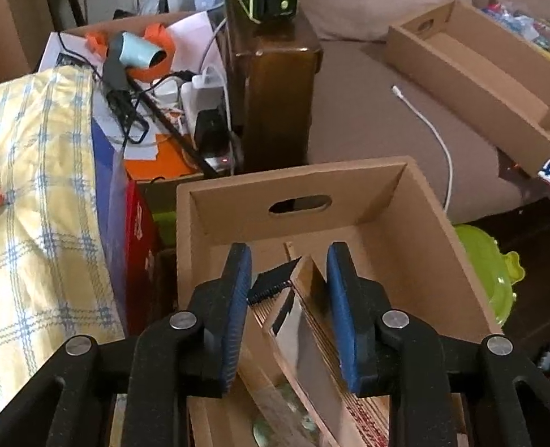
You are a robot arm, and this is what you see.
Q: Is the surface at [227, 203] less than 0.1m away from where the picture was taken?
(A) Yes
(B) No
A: (B)
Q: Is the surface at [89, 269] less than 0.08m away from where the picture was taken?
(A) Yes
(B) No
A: (B)
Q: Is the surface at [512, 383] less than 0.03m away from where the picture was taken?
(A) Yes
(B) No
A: (B)
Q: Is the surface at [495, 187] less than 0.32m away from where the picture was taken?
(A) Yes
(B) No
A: (B)
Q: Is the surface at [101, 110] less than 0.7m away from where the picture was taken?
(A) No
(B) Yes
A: (B)
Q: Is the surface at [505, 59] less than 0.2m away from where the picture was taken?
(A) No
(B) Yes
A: (A)
